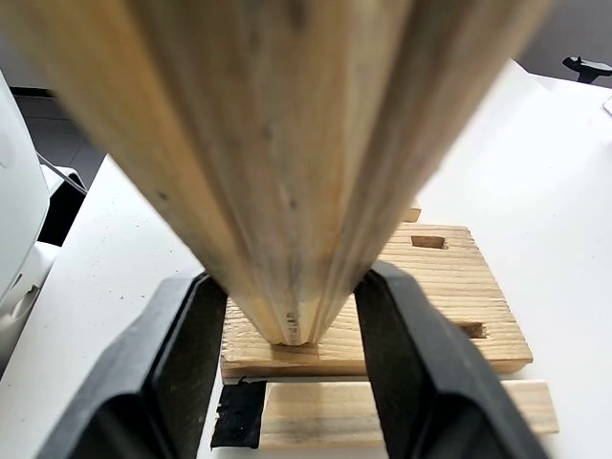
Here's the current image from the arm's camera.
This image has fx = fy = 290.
Input: Is the separation between the point at (290, 349) and the camera under 96 mm? True or false?
Output: False
Input: For the point at (505, 214) and the point at (177, 275), which is farther from the camera?
Output: point at (505, 214)
Input: I'd like the distance from the camera to the point at (144, 252). Report lengths in millimeters.
Output: 253
Input: How far back from the lens is the point at (87, 289)? Report lengths in millimeters.
Output: 228
Input: Tell me the distance from the viewpoint to the point at (555, 279). Report lengths in millimeters.
Output: 296
Input: What's the straight distance from the point at (505, 214) over to the point at (555, 279)? Report lengths in millimeters.
Output: 89
Input: If I'm looking through this camera, how far away is the point at (135, 260)? Report lengths in millimeters.
Output: 248
